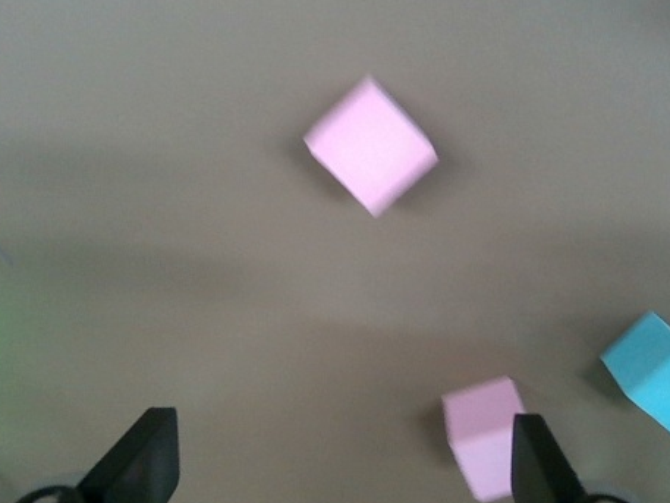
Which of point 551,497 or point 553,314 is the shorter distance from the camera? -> point 551,497
